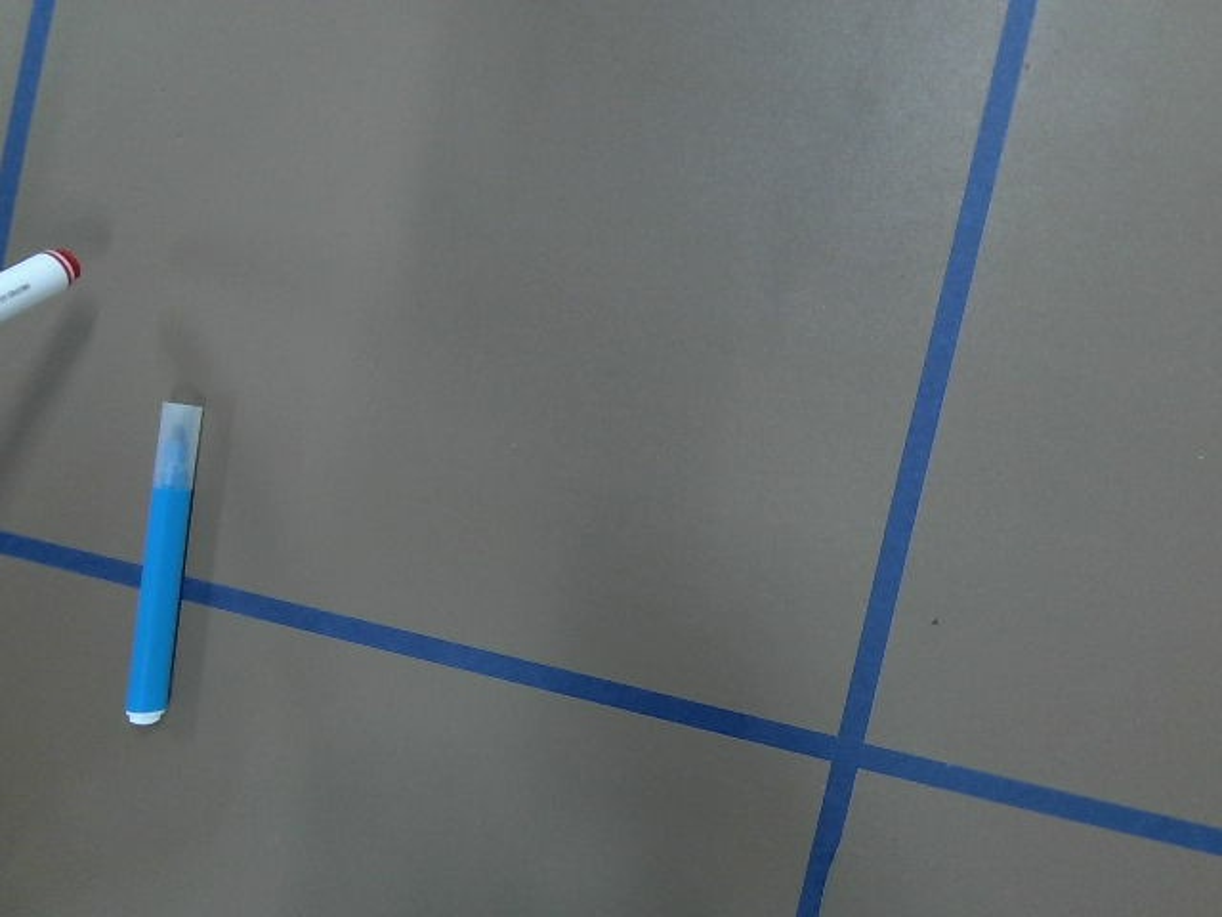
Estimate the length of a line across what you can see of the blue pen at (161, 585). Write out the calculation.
Physical span: about 13.2 cm
Edge pixels: (145, 724), (183, 403)
Span in the image = sqrt((183 - 145)^2 + (724 - 403)^2) = 323 px
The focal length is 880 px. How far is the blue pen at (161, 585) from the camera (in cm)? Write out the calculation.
Distance = focal length * physical span / span in the image = 880 * 13.2 / 323 = 36.0 cm
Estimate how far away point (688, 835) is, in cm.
34.8
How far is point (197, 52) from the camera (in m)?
0.37
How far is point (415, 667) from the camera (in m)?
0.36
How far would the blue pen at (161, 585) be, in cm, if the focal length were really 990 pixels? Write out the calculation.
Distance = focal length * physical span / span in the image = 990 * 13.2 / 323 = 40.5 cm
